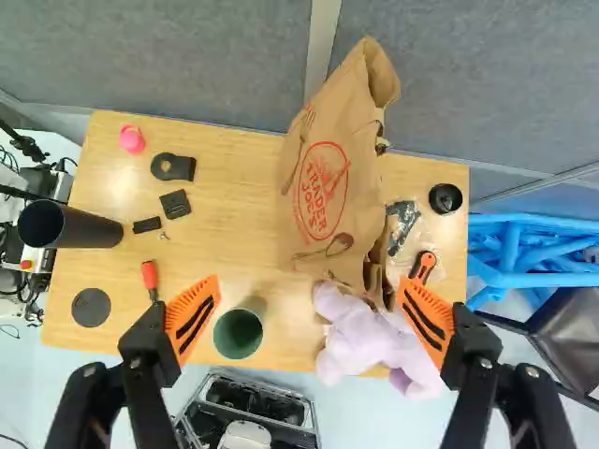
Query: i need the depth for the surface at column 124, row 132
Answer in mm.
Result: approximately 559 millimetres
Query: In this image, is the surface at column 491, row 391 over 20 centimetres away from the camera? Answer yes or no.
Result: no
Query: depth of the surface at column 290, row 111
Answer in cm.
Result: approximately 56.6 centimetres
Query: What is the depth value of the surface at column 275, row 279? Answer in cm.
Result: approximately 57.5 centimetres
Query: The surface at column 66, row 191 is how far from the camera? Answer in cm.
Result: approximately 78.2 centimetres
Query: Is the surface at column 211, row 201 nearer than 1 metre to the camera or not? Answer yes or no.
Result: yes
